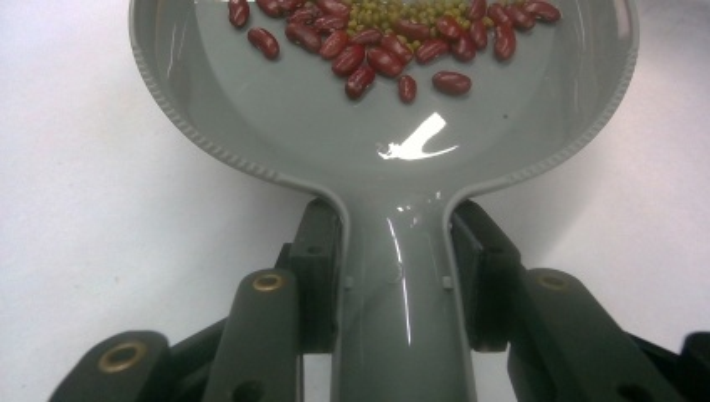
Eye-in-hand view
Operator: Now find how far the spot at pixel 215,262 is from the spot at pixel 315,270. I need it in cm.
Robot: The Euclidean distance from the spot at pixel 315,270 to the spot at pixel 215,262 measures 9.6 cm.
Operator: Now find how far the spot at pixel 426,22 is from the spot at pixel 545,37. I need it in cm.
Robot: The Euclidean distance from the spot at pixel 545,37 to the spot at pixel 426,22 measures 5.0 cm.
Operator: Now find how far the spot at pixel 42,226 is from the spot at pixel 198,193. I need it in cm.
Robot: The Euclidean distance from the spot at pixel 198,193 to the spot at pixel 42,226 measures 6.8 cm.
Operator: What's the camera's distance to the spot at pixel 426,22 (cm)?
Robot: The spot at pixel 426,22 appears at a camera distance of 15.5 cm.
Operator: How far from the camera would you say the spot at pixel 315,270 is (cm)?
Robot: From the lens, the spot at pixel 315,270 is about 7.4 cm away.
